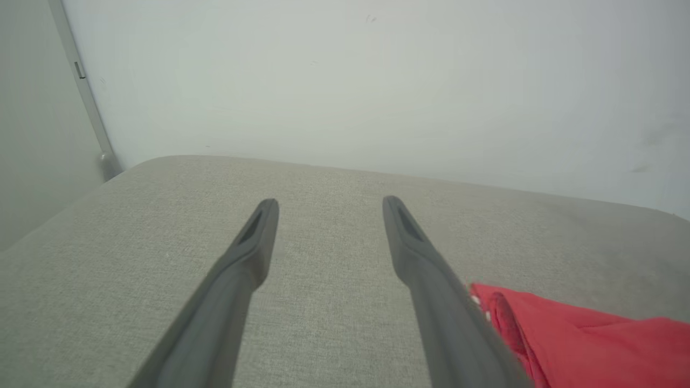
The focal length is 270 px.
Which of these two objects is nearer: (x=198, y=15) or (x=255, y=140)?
(x=198, y=15)

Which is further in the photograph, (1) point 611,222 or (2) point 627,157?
(2) point 627,157

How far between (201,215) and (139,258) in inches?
3.27

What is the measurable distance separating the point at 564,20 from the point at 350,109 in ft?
1.52

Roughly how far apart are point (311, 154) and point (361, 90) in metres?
0.20

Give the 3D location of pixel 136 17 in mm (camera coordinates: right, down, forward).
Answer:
(-447, -360, 550)

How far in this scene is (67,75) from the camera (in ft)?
1.91

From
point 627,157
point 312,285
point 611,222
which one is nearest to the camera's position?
point 312,285

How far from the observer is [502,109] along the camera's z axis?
597 millimetres

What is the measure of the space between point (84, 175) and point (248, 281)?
0.87 m

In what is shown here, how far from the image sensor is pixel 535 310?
250 millimetres

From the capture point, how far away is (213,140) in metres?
0.69

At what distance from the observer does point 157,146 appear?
28.27 inches

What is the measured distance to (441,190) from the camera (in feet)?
1.49

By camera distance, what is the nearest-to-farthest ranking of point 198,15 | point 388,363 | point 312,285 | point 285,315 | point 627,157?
point 388,363, point 285,315, point 312,285, point 198,15, point 627,157

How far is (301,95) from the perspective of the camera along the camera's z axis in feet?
2.00

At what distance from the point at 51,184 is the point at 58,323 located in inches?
22.83

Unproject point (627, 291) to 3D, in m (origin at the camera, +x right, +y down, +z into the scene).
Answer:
(0.325, 0.123, 0.284)

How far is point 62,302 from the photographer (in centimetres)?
22.4

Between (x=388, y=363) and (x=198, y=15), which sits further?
(x=198, y=15)

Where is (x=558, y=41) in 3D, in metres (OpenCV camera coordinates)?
(0.438, -0.291, 0.520)

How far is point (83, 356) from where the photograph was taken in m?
0.19

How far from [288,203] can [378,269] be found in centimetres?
16.1
